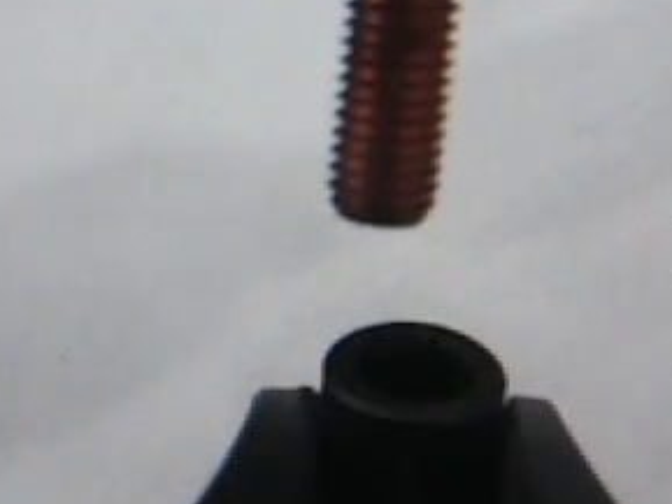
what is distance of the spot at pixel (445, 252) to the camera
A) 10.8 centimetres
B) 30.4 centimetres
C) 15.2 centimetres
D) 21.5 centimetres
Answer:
B
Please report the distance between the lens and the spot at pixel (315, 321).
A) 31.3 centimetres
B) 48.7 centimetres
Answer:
A
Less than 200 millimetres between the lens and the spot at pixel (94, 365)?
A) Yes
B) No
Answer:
B
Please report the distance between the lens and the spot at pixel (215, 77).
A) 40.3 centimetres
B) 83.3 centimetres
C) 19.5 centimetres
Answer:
A
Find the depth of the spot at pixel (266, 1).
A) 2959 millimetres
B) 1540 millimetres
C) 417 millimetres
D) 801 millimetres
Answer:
C
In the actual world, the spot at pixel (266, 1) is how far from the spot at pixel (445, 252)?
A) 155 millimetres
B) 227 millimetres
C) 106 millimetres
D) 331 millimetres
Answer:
A
